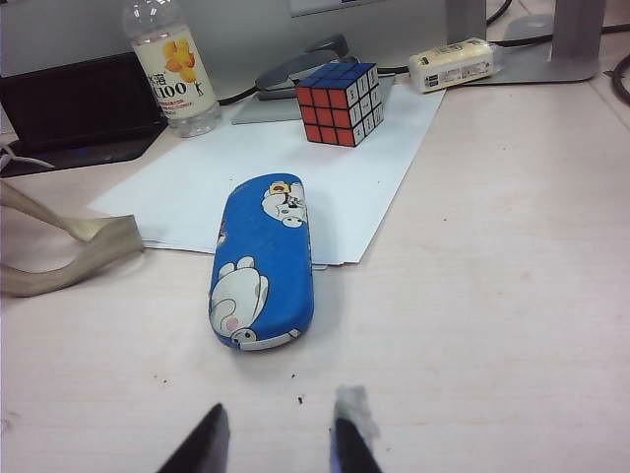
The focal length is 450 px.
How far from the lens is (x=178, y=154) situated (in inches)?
19.84

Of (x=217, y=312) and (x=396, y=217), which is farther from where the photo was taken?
(x=396, y=217)

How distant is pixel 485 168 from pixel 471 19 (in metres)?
0.246

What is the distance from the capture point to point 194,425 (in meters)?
0.230

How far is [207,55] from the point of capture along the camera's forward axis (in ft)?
1.953

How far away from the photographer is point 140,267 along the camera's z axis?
0.347 metres

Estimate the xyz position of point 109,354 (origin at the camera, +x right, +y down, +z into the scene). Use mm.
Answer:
(-132, 75, 282)

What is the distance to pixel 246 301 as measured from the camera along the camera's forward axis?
0.248 meters

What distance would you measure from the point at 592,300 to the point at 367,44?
415 millimetres

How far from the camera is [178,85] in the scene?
499mm

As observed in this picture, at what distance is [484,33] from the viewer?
515 mm

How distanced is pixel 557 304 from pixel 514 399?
65 millimetres

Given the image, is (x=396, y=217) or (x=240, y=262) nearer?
(x=240, y=262)

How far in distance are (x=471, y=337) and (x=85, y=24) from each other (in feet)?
2.005

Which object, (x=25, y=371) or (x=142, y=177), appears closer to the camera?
(x=25, y=371)

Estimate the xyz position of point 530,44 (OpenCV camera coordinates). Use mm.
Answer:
(245, -223, 527)

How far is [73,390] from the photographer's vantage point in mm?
265
